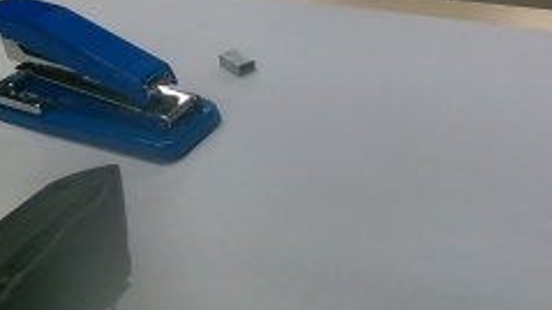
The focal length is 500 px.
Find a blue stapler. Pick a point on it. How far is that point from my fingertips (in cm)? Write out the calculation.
Where the fingertips would meet: pixel (355, 179), depth: about 11.2 cm
Blue stapler: pixel (91, 93), depth: about 26.5 cm
Forward = object depth - fingertip depth = 26.5 - 11.2 = 15.3 cm
Right of the fingertips: about -12.8 cm
Down from the fingertips: about -3.6 cm
Distance = sqrt(forward^2 + right^2 + down^2) = sqrt(15.3^2 + (-12.8)^2 + (-3.6)^2) = 20.3 cm
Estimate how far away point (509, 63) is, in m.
0.32
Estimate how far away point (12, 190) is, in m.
0.24
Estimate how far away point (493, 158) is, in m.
0.24
